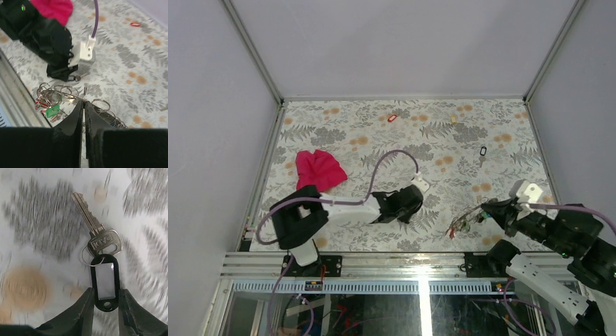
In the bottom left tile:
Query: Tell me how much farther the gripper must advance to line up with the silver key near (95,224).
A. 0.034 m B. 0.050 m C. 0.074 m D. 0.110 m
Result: A
